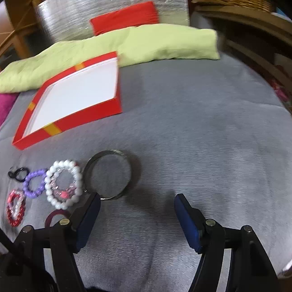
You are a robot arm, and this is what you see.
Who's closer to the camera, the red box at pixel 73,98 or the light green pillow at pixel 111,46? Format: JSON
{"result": "red box"}
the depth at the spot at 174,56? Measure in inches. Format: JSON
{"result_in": 13.3}
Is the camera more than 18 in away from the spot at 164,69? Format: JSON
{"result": false}
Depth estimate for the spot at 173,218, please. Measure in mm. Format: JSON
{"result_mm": 124}
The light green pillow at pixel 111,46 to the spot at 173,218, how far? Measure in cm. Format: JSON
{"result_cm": 46.8}
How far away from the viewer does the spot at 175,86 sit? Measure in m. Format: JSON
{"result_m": 0.261}
